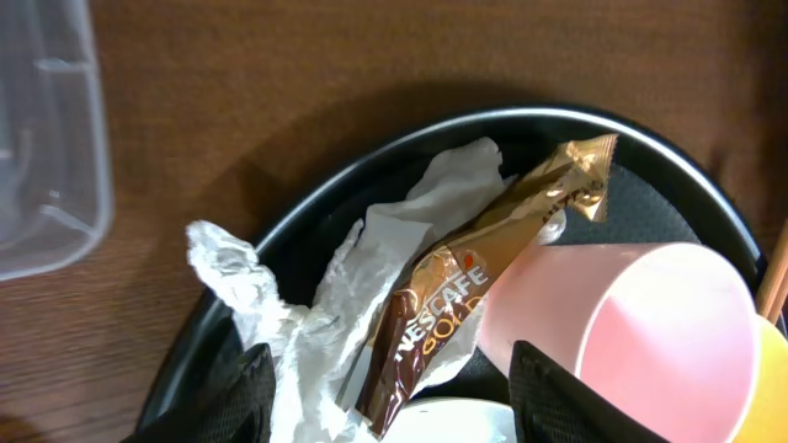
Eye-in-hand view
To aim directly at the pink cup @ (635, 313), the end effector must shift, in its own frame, down.
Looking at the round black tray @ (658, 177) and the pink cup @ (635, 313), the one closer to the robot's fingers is the pink cup.
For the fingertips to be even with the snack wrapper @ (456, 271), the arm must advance 2.1 inches.
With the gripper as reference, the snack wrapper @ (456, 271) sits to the right.
